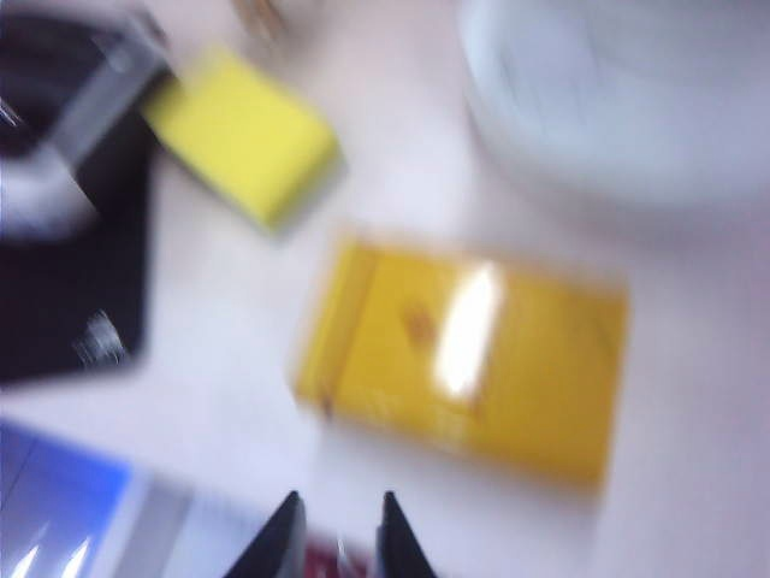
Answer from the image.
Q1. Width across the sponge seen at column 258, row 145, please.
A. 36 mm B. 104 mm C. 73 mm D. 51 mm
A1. C

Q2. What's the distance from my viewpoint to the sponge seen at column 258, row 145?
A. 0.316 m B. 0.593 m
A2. A

